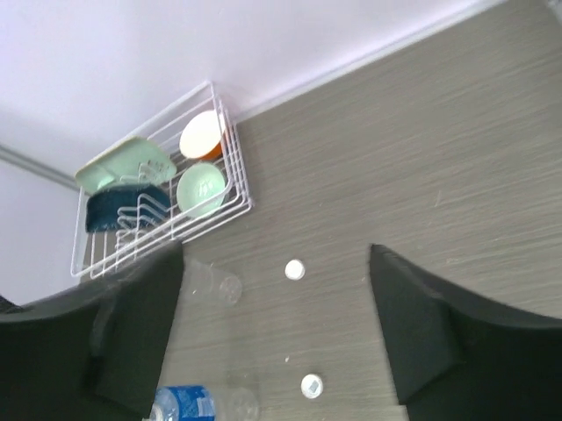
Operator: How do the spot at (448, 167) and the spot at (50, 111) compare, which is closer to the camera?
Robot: That's the spot at (448, 167).
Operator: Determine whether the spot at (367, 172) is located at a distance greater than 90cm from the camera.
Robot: No.
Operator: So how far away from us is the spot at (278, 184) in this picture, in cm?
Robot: 66.7cm.
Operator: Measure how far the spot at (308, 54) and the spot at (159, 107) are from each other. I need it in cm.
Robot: About 35.6cm, straight-line.
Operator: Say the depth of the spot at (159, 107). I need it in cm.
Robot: Roughly 78.2cm.
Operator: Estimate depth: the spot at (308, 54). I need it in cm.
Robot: It's roughly 68.5cm from the lens.
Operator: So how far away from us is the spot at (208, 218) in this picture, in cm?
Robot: 70.4cm, roughly.
